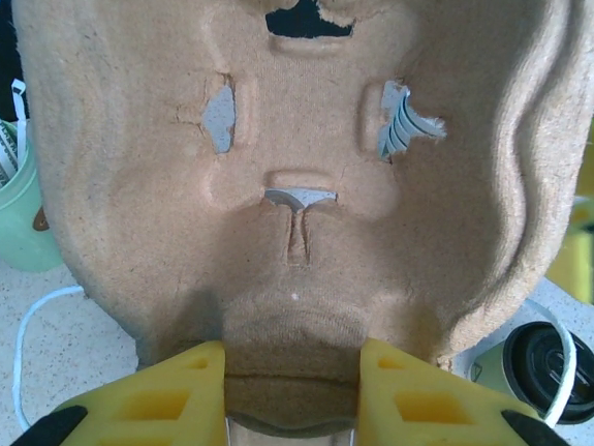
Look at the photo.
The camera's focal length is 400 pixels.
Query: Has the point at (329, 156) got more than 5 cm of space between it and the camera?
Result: Yes.
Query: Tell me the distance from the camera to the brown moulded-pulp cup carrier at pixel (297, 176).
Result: Looks like 11.2 cm.
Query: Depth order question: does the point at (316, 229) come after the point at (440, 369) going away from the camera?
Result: Yes.
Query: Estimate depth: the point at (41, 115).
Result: Approximately 7.2 cm.
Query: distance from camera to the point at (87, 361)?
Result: The camera is 43.8 cm from the point at (87, 361).
